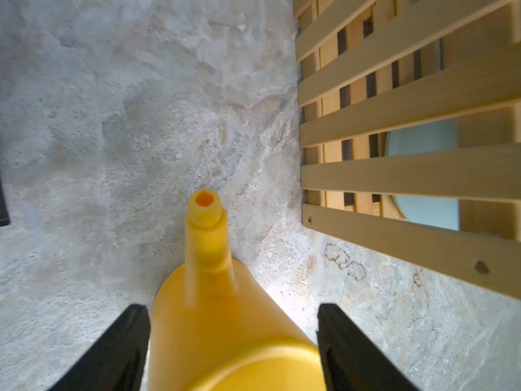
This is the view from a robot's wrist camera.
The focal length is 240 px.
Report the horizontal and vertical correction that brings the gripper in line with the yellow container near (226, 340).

Left by 0.3 cm / down by 1.7 cm.

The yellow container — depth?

10.4 cm.

